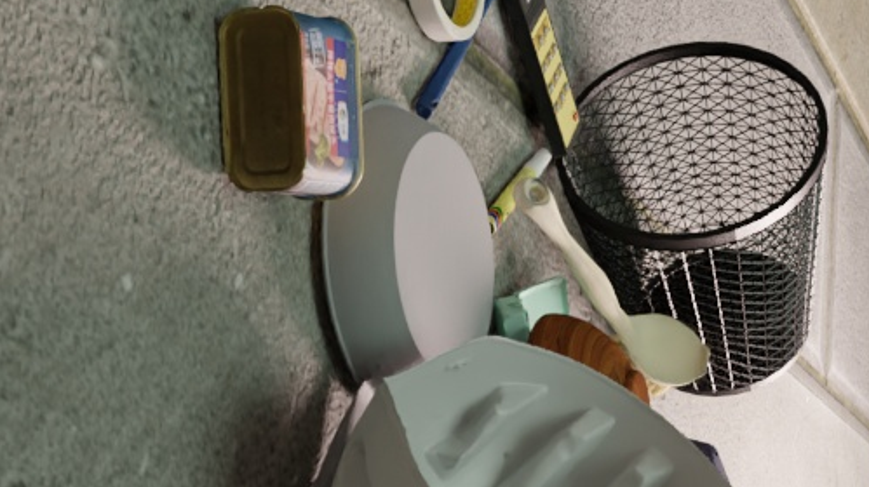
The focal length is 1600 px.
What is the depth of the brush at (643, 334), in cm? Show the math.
Opposite edges: (513, 190), (700, 378)
True size across the line of sight ~ 20.2 cm
Size in pixels = sqrt((700 - 513)**2 + (378 - 190)**2) = 265 px
Distance = focal length * true size / size in pixels = 1600 * 20.2 / 265 = 122.0 cm
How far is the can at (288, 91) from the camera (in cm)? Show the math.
Opposite edges: (288, 9), (288, 196)
True size across the line of sight ~ 9.9 cm
Size in pixels = 196 - 9 = 187 px
Distance = focal length * true size / size in pixels = 1600 * 9.9 / 187 = 84.7 cm
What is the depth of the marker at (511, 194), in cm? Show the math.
Opposite edges: (549, 149), (490, 224)
True size across the line of sight ~ 7.1 cm
Size in pixels = sqrt((549 - 490)**2 + (224 - 149)**2) = 95 px
Distance = focal length * true size / size in pixels = 1600 * 7.1 / 95 = 119.6 cm
